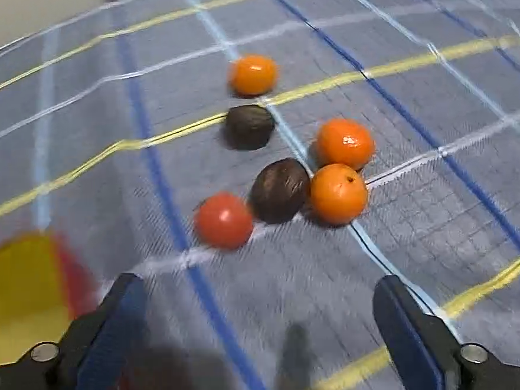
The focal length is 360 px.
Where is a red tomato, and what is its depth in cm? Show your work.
Pixel: (223, 220)
Endpoints: (196, 208), (251, 235)
Size in the image = √((251 − 196)² + (235 − 208)²) = 61 px
Actual size ≈ 3.6 cm
Distance = focal length × actual size ÷ size in the image = 360 × 3.6 ÷ 61 = 21.2 cm
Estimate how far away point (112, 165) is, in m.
0.265
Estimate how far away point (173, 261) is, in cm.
21.8
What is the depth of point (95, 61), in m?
0.372
